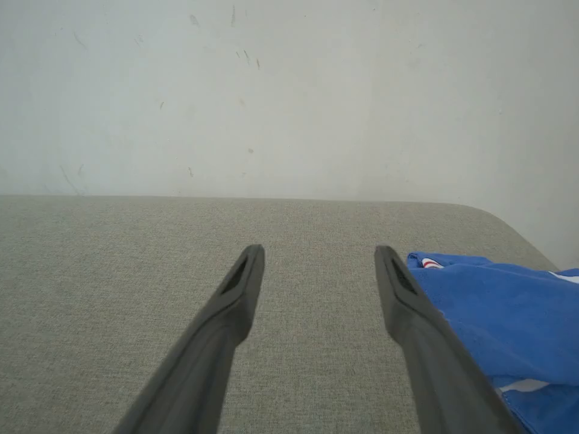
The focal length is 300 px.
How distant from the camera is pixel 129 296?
0.913ft

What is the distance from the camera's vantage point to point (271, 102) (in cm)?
53.7

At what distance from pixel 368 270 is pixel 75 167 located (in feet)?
2.070

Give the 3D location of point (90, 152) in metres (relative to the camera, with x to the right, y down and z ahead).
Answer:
(-0.390, -0.128, 0.616)

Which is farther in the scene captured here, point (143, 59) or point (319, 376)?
point (143, 59)

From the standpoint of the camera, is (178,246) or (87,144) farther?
(87,144)

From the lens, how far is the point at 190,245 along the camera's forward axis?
34.8cm

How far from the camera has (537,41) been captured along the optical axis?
17.45 inches

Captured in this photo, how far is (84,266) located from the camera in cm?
31.7

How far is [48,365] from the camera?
0.225 metres

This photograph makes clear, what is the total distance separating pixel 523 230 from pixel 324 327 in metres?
0.628

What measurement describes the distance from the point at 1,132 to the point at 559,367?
0.903 m

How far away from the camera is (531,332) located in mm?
204

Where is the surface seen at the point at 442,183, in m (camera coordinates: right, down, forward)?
(0.316, -0.069, 0.584)

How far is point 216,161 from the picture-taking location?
23.72 inches

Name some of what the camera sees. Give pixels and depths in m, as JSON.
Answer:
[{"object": "garment", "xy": [540, 319], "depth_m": 0.214}]

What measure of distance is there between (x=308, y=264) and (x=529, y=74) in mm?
524

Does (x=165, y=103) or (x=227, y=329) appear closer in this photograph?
(x=227, y=329)
